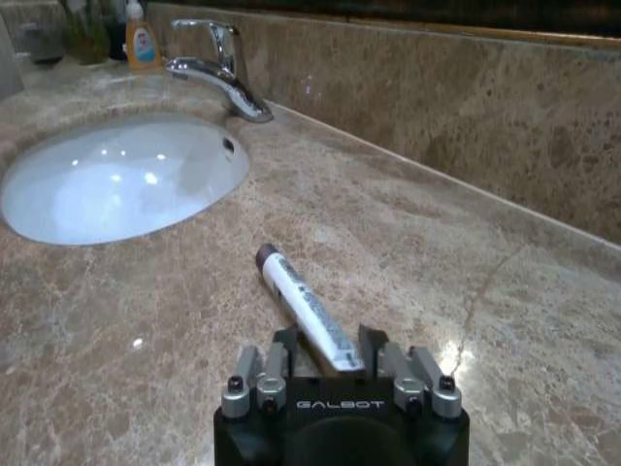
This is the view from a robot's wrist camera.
- closest to lens, the point at (206, 368) or the point at (332, 102): The point at (206, 368)
- straight-line distance the point at (567, 278) to the point at (549, 297): 0.031 meters
- farthest of the point at (97, 124) and the point at (595, 168): The point at (97, 124)
- the point at (97, 124) distance from the point at (595, 168): 0.796 meters
- closer to viewer the point at (556, 250) vs the point at (549, 297): The point at (549, 297)
- measured depth of the point at (567, 278): 0.267 meters
